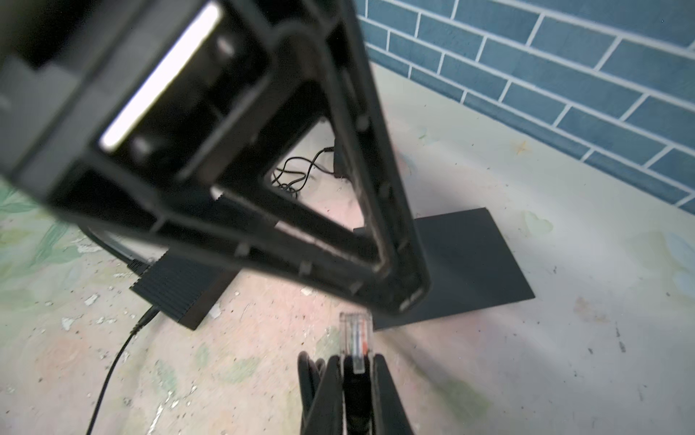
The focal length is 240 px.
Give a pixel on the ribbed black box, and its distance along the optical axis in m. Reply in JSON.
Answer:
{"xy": [176, 291], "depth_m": 0.231}

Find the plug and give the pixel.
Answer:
[354, 336]

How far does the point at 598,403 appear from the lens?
21.2 cm

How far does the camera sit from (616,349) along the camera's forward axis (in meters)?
0.234

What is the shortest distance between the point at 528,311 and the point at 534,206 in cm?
14.2

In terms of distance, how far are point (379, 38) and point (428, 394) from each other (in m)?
0.589

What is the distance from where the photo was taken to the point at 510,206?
0.323 m

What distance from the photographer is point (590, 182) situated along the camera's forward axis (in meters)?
0.345

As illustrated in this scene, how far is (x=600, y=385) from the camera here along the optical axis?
0.718 feet

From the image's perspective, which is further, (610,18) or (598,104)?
(598,104)

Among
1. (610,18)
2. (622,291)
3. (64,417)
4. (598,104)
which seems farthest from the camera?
(598,104)

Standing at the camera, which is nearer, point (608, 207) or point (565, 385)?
point (565, 385)

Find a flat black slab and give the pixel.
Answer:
(470, 260)

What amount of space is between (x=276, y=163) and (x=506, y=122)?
0.496 meters

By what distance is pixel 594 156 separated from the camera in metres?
0.379

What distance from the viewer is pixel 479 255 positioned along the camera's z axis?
0.915 feet

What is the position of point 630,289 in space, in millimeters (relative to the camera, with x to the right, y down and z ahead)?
(303, 62, 266)

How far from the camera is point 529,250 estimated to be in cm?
28.9

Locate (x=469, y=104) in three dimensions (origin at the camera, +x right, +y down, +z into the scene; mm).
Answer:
(220, -217, 463)

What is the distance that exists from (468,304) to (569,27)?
0.364 metres
